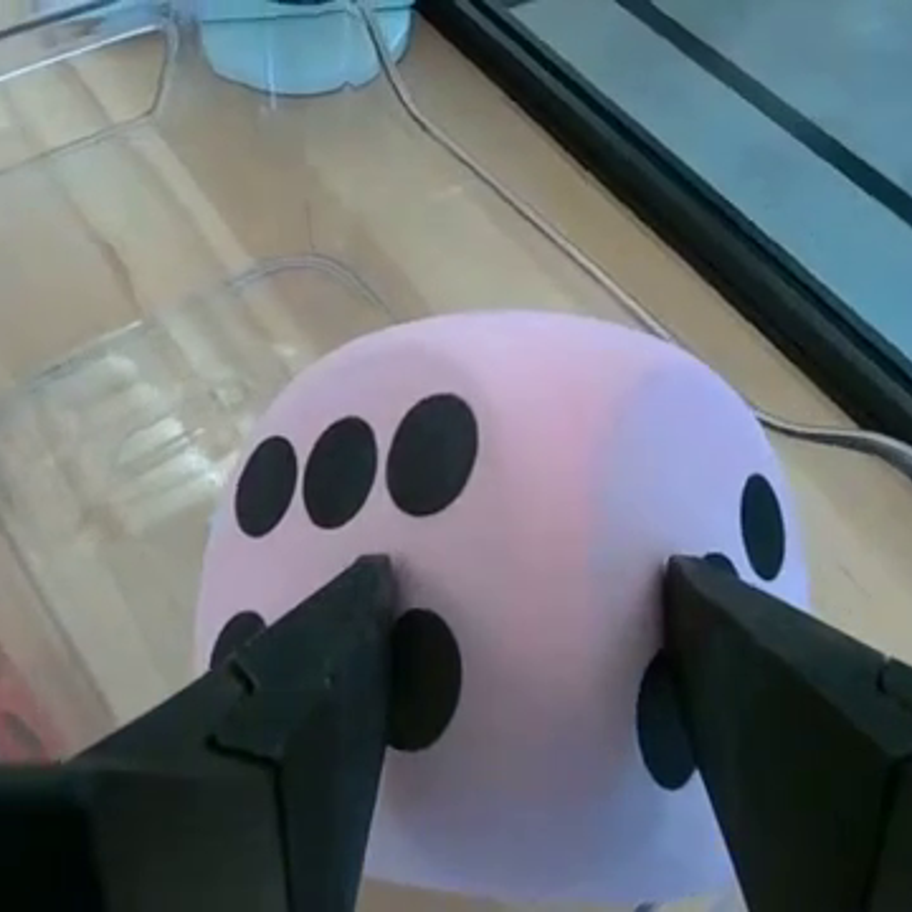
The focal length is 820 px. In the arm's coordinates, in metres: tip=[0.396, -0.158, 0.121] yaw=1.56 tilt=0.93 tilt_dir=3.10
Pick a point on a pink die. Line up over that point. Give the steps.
Pink die: pixel (492, 548)
Going straight down, the gripper lands at: (540, 592)
Error right in the picture: about -0.007 m
Error up in the picture: about 0.000 m
Picture right, in the arm's axes = (cos(yaw), sin(yaw)) = (cos(1.56), sin(1.56)) = (0.011, 1.000)
Picture up, in the arm's axes = (-sin(yaw), cos(yaw)) = (-1.000, 0.011)
Move = error right * picture right + error up * picture up = -0.007 * (0.011, 1.000) + 0.000 * (-1.000, 0.011) = (0.000, -0.007) m
Target = tip + move = (0.396, -0.158) + (0.000, -0.007) = (0.396, -0.165) m
Distance to move = sqrt(0.000^2 + (-0.007)^2) = 0.007 m
Lined up before moving (within 0.02 m)? 0.007 < 0.02, so yes
